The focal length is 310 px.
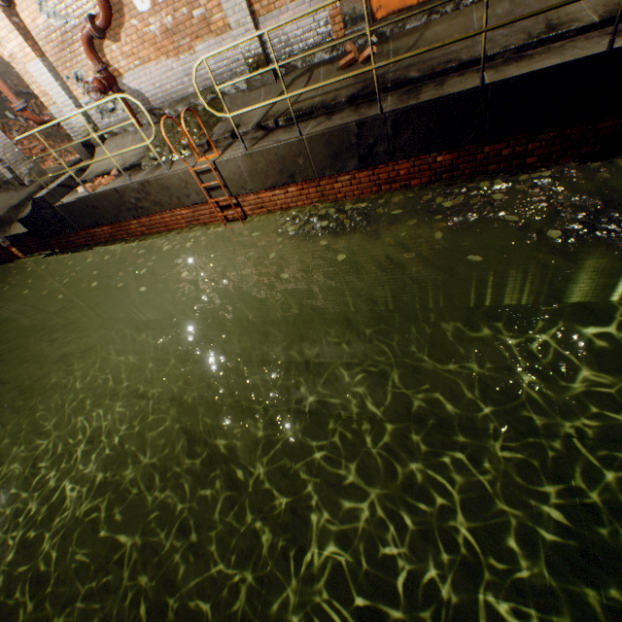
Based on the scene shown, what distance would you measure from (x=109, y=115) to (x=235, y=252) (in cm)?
475

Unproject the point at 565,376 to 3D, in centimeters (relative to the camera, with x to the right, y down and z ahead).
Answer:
(487, 126, 596)

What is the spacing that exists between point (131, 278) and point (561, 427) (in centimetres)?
1063

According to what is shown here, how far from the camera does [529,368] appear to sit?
620 centimetres

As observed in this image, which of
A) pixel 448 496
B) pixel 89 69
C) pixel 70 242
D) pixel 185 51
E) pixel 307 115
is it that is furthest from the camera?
pixel 70 242

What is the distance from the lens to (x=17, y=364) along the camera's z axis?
12.8 metres

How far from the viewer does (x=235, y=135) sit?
5871 mm

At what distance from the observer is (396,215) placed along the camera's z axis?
18.2 ft

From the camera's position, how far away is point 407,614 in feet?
16.1

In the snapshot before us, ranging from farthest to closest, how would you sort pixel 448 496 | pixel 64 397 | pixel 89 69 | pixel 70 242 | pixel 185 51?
pixel 64 397 → pixel 70 242 → pixel 89 69 → pixel 185 51 → pixel 448 496

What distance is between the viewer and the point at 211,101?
6559 millimetres

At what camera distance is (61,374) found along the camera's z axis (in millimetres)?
11477

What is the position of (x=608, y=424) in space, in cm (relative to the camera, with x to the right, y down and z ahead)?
(517, 197, 540)

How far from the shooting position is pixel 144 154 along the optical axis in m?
7.06

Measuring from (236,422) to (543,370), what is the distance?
6939 mm

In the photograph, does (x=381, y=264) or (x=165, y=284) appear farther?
(x=165, y=284)

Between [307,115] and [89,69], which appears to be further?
[89,69]

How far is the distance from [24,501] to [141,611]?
17.9 ft

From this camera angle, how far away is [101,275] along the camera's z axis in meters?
9.13

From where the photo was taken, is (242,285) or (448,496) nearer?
(448,496)

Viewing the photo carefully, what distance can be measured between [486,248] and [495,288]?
1.09 metres

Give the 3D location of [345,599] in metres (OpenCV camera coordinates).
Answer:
(0.58, 4.86, 5.25)

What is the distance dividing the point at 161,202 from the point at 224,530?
6.96 m
